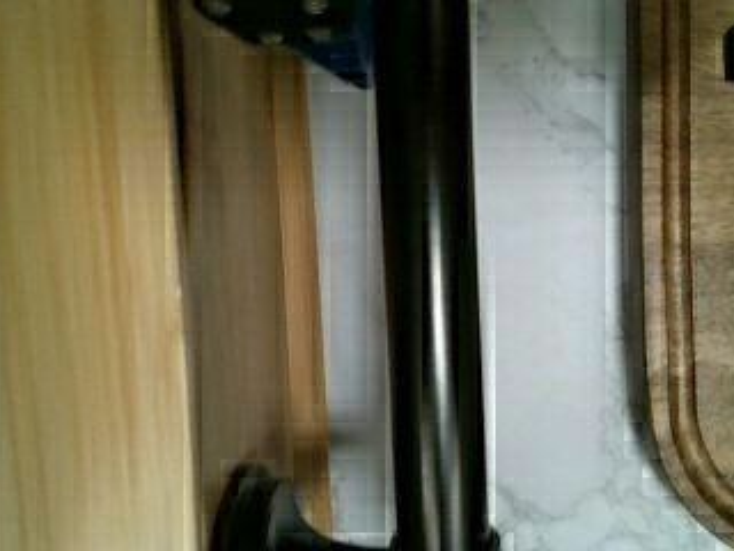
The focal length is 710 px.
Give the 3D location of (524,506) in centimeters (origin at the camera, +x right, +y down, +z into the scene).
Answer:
(5.4, 8.0, 24.4)

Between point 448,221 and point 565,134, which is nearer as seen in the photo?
point 448,221

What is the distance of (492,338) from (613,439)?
5.4 centimetres

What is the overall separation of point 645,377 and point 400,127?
0.412 feet

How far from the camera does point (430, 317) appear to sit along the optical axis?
152 mm

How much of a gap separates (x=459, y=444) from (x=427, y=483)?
1.1 centimetres

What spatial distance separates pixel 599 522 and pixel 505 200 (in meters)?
0.115

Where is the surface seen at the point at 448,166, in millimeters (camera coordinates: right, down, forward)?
(17, -23, 150)

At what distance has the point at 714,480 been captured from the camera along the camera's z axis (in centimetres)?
22.0

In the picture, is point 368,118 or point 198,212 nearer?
point 198,212

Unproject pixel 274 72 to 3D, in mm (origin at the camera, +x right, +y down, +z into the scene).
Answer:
(-27, -59, 208)

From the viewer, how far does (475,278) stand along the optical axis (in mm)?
156

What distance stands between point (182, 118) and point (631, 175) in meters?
0.157

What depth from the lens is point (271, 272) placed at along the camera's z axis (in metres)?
0.198

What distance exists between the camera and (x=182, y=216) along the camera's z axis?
0.390 feet

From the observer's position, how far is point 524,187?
0.235 meters

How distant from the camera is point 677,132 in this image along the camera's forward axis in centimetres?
21.4

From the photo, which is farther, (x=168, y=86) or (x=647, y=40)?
(x=647, y=40)

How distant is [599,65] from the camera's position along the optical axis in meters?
0.228

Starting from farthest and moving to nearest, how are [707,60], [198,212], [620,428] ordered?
[620,428]
[707,60]
[198,212]

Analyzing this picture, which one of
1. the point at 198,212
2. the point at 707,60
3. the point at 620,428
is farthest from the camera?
the point at 620,428

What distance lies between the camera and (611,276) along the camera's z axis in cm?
23.3

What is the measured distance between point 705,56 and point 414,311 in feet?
0.438
